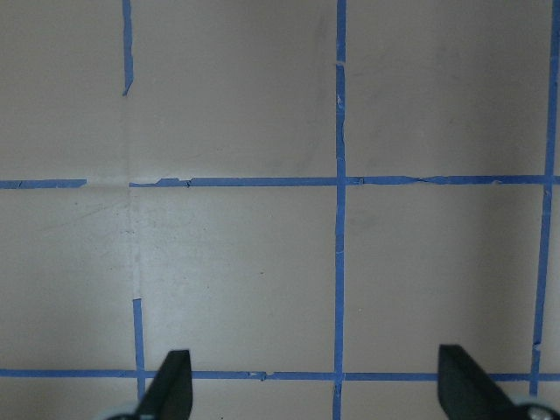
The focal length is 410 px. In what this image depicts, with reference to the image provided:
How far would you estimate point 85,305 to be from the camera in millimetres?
502

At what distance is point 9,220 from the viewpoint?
494 millimetres

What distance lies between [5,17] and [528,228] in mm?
657

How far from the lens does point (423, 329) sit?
49.3 cm

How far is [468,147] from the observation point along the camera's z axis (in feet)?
1.53

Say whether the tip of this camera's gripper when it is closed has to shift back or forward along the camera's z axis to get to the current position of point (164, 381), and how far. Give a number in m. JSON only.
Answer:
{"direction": "back", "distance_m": 0.038}

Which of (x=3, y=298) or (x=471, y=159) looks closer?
(x=471, y=159)

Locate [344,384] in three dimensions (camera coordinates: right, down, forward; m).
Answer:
(0.078, 0.215, 0.503)

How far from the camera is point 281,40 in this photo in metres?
0.46

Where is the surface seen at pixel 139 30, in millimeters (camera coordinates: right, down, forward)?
(-162, -207, 463)

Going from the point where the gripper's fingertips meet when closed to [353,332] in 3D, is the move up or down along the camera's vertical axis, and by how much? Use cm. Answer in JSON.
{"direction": "down", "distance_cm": 9.0}

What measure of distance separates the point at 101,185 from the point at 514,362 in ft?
1.79

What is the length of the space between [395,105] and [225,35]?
21.0cm

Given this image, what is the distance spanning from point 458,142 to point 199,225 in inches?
12.46

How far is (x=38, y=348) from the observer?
0.51m

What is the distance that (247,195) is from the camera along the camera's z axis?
48.2cm

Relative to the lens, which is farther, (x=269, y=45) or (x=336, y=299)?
(x=336, y=299)

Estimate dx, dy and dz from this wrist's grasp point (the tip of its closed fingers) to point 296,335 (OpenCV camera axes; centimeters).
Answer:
(0.6, 9.5, 33.8)

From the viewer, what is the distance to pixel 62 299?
1.647ft

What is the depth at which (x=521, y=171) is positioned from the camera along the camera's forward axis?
468 millimetres

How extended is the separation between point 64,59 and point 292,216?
12.69 inches

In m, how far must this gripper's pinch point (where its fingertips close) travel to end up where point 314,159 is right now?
0.34

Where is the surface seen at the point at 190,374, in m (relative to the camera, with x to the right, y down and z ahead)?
(-0.033, 0.059, 0.146)

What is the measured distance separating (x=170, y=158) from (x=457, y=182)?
0.34 m

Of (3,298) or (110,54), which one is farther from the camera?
(3,298)
